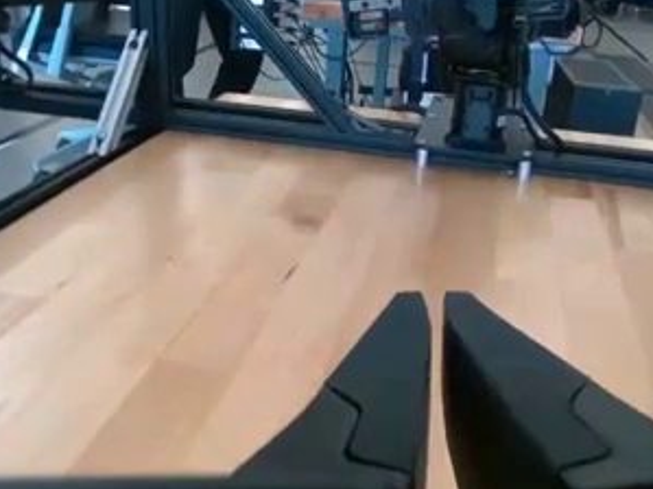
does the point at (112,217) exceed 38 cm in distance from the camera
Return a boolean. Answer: True
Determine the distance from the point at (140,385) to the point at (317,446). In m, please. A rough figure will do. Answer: 0.35 m
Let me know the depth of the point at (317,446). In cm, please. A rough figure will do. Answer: 6 cm
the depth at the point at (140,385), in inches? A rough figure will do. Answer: 15 in
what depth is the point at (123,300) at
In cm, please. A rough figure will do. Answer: 47 cm
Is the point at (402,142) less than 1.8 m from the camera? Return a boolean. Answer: True
